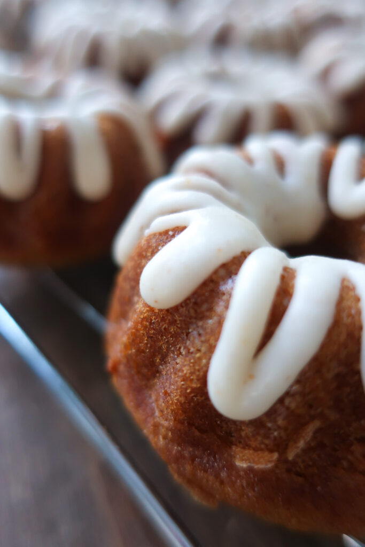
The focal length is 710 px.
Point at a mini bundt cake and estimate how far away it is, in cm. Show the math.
Position in the image: (232, 98)
Opposite edges: (141, 98), (328, 99)
Size in the image = sqrt((328 - 141)^2 + (99 - 98)^2) = 187 px
Real size ≈ 8.6 cm
Depth = focal length * real size / size in the image = 710 * 8.6 / 187 = 32.7 cm
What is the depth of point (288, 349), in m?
0.198
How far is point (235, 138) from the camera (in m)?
0.315
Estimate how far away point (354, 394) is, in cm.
20.4
